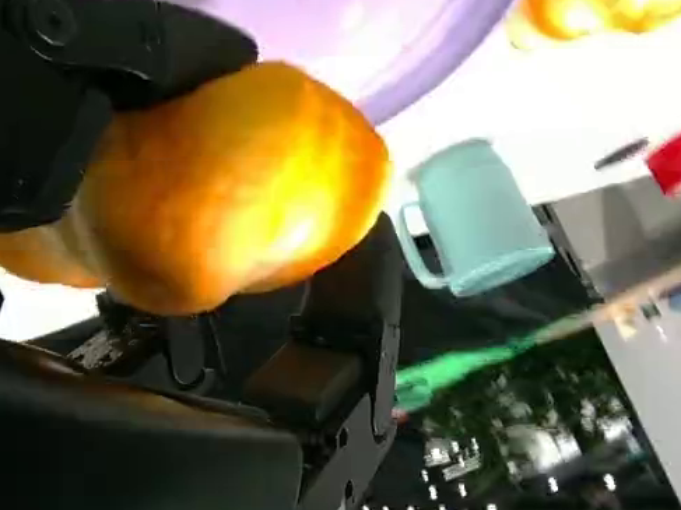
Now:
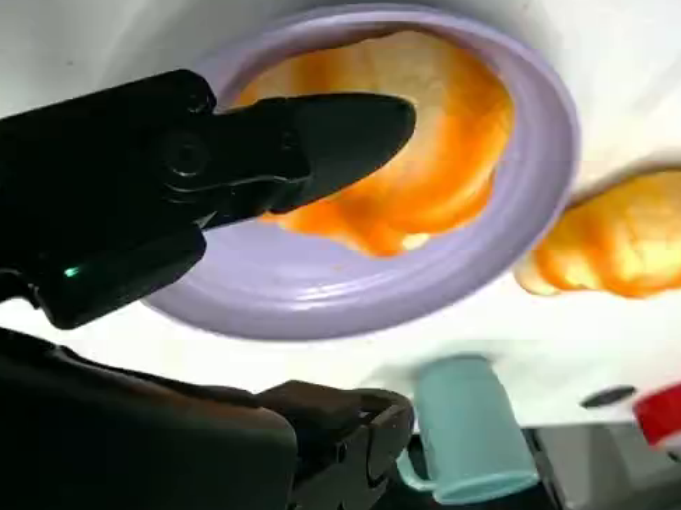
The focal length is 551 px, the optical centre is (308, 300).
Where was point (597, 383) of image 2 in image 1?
[607, 141]
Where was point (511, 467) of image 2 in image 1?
[523, 246]
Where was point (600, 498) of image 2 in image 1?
[616, 254]
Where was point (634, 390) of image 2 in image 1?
[647, 142]
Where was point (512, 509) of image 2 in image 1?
[531, 282]
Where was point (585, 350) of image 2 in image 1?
[592, 107]
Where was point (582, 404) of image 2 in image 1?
[596, 167]
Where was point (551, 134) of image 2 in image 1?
out of view
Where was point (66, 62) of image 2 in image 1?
out of view
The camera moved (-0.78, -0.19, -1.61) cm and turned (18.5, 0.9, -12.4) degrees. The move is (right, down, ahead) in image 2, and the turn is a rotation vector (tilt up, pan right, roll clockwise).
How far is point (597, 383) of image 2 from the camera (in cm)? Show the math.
Same point in image 1: (607, 141)
Lens distortion: small
Corrected for the turn = (607, 141) rotated by (-18.5, -0.9, 12.4) degrees = (597, 387)
Disparity in y = 387 - 383 = 4 px, too small to triangulate
Depth by eye ~ 53.3 cm
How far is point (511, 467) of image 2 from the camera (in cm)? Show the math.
Same point in image 1: (523, 246)
Lens distortion: small
Corrected for the turn = (523, 246) rotated by (-18.5, -0.9, 12.4) degrees = (507, 473)
Disparity in y = 473 - 467 = 6 px, too small to triangulate
Depth by eye ~ 39.5 cm
